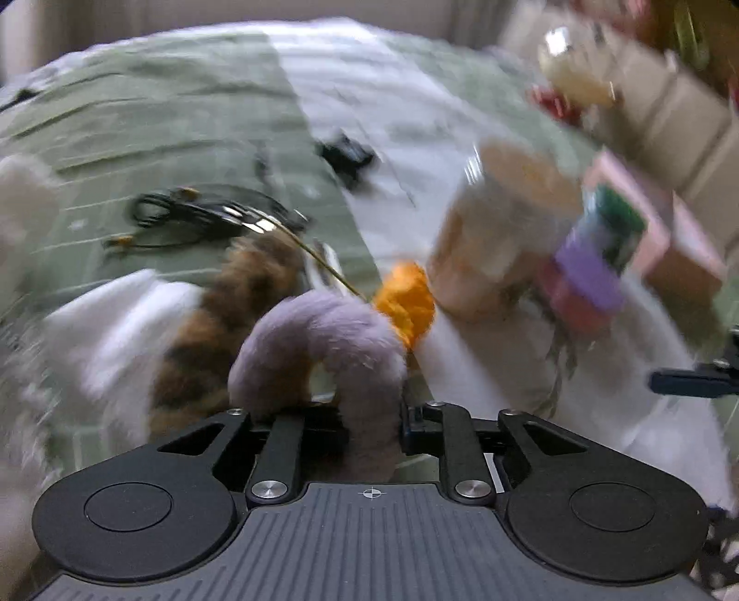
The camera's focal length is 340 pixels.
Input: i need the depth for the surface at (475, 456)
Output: That's 7.2 cm.
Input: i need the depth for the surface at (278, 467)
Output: That's 6.7 cm.
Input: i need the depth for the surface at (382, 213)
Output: That's 27.3 cm.
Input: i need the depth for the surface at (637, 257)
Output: That's 31.5 cm.
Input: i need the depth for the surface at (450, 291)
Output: That's 21.9 cm.
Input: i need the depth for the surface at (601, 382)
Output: That's 21.7 cm.
